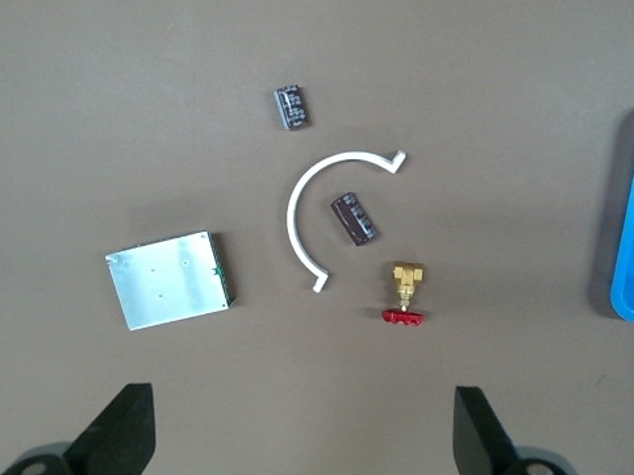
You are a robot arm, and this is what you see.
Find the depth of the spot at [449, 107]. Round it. 24 inches
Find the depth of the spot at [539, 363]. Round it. 26 inches
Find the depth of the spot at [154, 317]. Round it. 25 inches
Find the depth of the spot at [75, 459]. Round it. 5 inches
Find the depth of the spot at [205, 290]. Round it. 25 inches
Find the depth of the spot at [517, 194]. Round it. 24 inches
